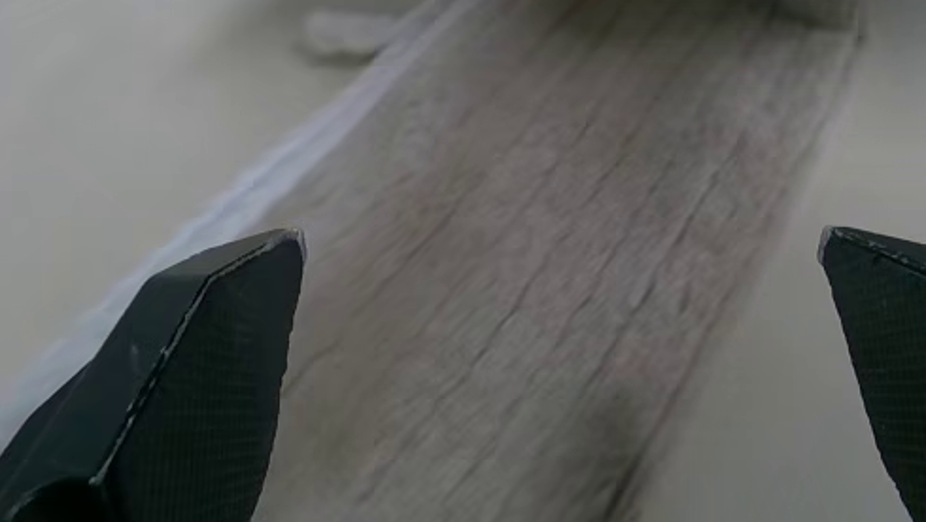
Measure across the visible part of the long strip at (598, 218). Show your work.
Real size ≈ 10.7 cm
Edges: (346, 92), (747, 293)
Size in pixels = sqrt((747 - 346)^2 + (293 - 92)^2) = 449 px
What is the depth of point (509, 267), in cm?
15.0
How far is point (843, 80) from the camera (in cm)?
19.5
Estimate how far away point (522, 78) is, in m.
0.19
